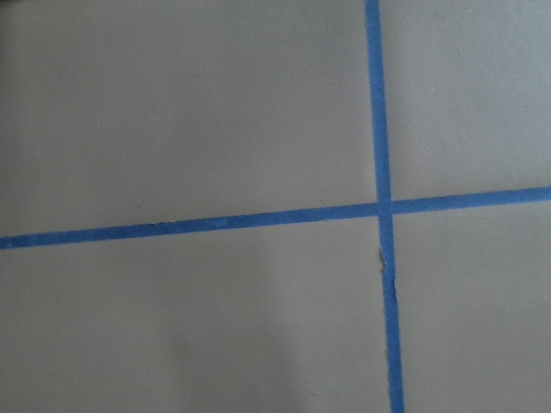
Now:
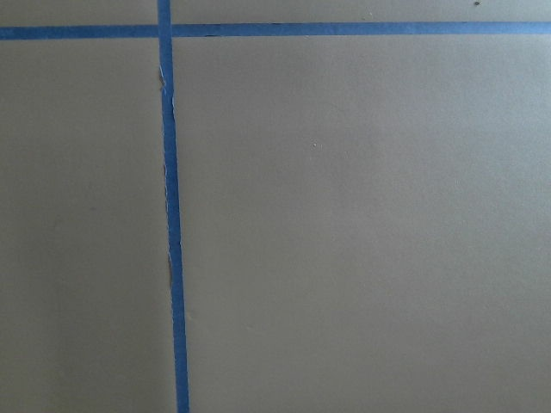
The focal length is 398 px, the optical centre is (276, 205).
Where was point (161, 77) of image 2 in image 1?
[382, 258]
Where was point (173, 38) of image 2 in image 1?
[393, 215]
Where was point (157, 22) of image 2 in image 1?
[376, 200]
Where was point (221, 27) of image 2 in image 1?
[447, 200]
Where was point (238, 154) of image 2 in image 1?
[468, 335]
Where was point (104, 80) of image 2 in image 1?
[322, 264]
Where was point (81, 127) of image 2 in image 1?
[300, 314]
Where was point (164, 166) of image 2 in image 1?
[387, 351]
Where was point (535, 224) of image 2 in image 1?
out of view
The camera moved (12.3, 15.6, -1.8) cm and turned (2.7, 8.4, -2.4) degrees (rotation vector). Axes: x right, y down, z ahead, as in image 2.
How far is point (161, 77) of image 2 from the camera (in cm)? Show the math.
In image 1: (382, 258)
Lens distortion: small
With the camera's turn undone = (382, 258) rotated by (-2.7, -8.4, 2.4) degrees = (319, 279)
Parallax in y = 279 - 77 = 202 px
Pixels from centre = 279 - 205 = 74 px
Depth = (focal length × move down - pixels from centre × move ahead) / parallax = (398 × 15.6 - 74 × (-1.8)) / 202 = (6208.8 - (-133.2)) / 202 = 6342 / 202 = 31.4 cm
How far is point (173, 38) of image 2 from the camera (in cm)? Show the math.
In image 1: (393, 215)
Lens distortion: small
With the camera's turn undone = (393, 215) rotated by (-2.7, -8.4, 2.4) degrees = (331, 237)
Parallax in y = 237 - 38 = 199 px
Pixels from centre = 237 - 205 = 32 px
Depth = (focal length × move down - pixels from centre × move ahead) / parallax = (398 × 15.6 - 32 × (-1.8)) / 199 = (6208.8 - (-57.6)) / 199 = 6266.4 / 199 = 31.5 cm
